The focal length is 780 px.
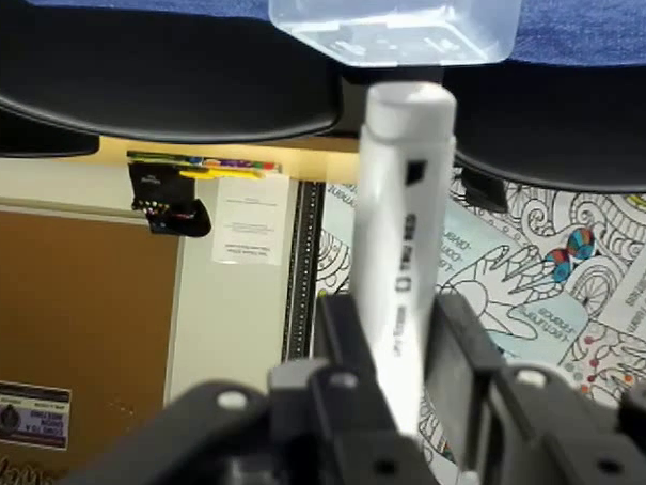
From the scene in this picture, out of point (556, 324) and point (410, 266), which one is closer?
point (410, 266)

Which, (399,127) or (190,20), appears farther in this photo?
(190,20)

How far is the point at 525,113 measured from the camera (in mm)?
1082

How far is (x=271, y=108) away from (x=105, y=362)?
2.072 metres

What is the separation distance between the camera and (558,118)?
3.547 ft

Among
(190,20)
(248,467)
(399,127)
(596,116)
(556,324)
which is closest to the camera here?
(248,467)

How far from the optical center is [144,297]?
2813 mm

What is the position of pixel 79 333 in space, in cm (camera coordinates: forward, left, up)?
(283.7, 90.6, -34.0)

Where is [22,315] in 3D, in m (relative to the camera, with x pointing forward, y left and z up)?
(2.861, 1.133, -0.276)

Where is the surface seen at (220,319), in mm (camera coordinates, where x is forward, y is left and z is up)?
(2783, 370, -278)

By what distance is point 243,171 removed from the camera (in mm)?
2297

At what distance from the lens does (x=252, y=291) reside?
2772mm

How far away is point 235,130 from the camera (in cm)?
98.7

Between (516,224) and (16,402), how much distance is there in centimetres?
191.9

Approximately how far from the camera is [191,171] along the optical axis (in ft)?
7.671

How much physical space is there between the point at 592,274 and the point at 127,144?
156.4 cm

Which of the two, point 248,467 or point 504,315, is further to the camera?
point 504,315

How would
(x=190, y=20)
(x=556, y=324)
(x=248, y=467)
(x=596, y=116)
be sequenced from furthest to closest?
(x=556, y=324) → (x=596, y=116) → (x=190, y=20) → (x=248, y=467)

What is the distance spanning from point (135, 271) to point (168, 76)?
1968 mm

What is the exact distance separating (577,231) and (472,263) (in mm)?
345

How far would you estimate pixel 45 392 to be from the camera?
2.847m

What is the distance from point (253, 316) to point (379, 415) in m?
2.676

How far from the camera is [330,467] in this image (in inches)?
3.91
